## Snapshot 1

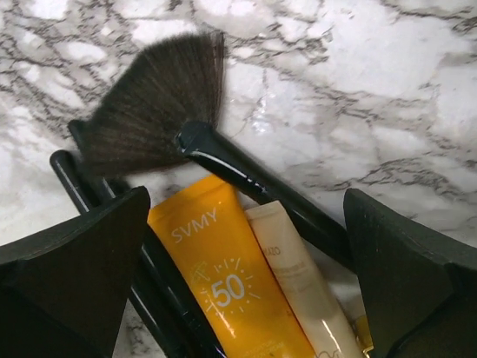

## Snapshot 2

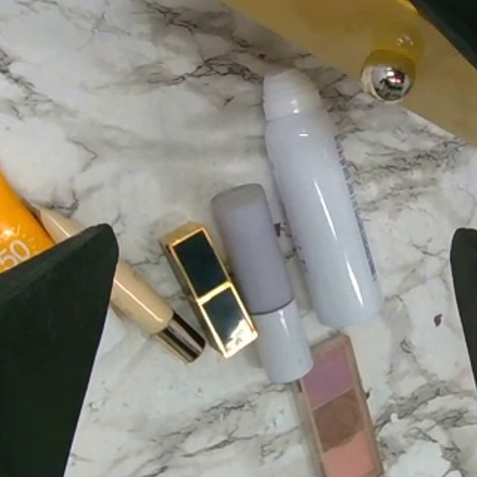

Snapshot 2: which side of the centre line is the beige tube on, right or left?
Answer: left
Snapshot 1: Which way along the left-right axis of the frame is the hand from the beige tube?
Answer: left
